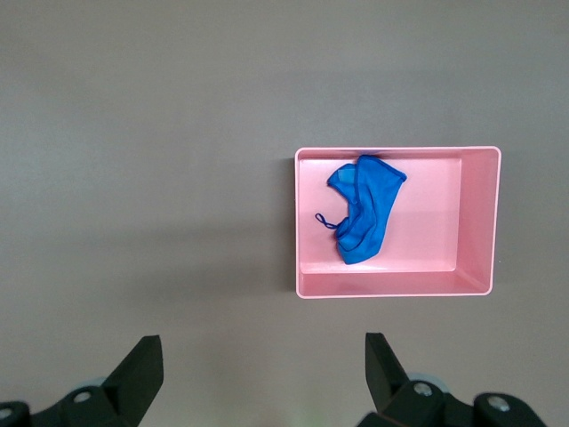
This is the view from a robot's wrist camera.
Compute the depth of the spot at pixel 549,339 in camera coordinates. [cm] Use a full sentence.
Along the camera's viewing axis, the spot at pixel 549,339 is 67.6 centimeters out.
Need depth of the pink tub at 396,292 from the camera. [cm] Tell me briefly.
The pink tub at 396,292 sits 57.2 centimeters from the camera.
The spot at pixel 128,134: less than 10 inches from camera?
No
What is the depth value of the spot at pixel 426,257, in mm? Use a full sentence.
The camera is separated from the spot at pixel 426,257 by 651 millimeters.
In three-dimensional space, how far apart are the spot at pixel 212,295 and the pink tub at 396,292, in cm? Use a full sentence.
The estimated distance from the pink tub at 396,292 to the spot at pixel 212,295 is 33.8 centimeters.
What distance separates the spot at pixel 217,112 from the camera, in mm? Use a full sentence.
The distance from the camera to the spot at pixel 217,112 is 618 millimeters.
